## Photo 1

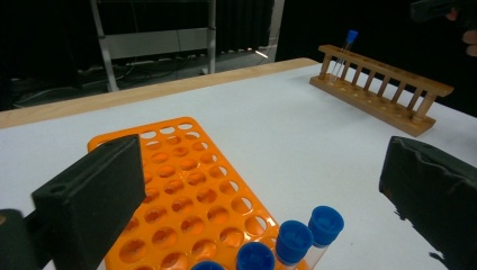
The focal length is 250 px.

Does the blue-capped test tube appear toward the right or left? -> right
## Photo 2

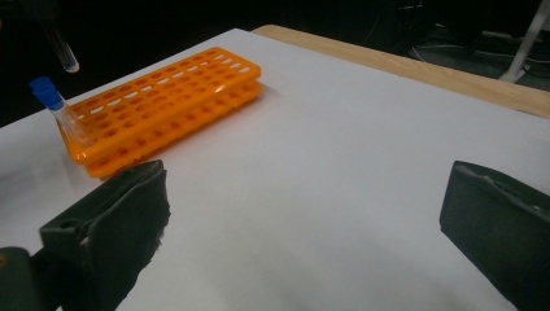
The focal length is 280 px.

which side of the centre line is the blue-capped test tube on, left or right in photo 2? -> left
